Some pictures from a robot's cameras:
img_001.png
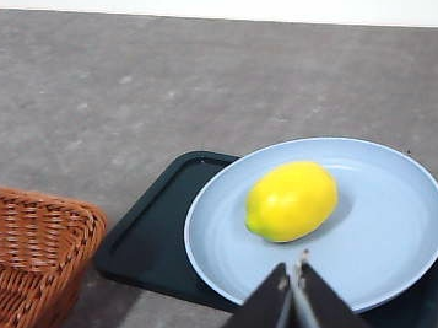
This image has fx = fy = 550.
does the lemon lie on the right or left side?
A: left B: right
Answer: B: right
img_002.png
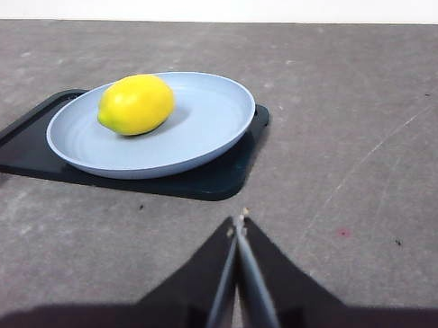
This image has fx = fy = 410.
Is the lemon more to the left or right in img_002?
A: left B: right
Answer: A: left
